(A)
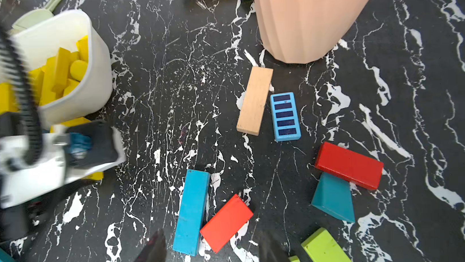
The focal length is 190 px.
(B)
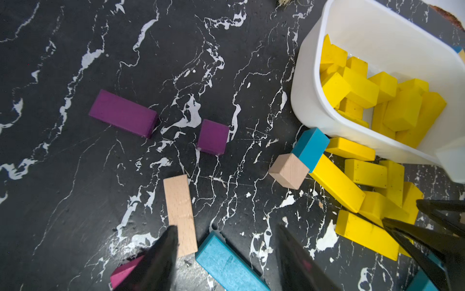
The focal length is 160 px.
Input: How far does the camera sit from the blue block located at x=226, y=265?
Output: 170 millimeters
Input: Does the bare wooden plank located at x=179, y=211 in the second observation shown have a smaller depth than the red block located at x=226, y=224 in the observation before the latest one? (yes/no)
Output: yes
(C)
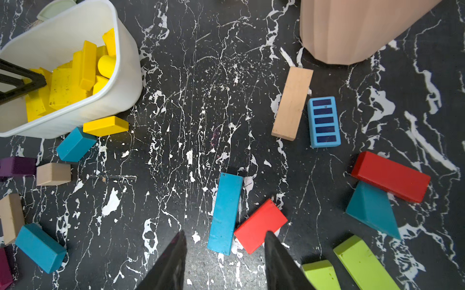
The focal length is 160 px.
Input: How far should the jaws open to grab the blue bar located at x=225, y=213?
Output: 29 millimeters
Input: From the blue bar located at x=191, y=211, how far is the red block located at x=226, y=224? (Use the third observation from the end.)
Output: 45 millimeters
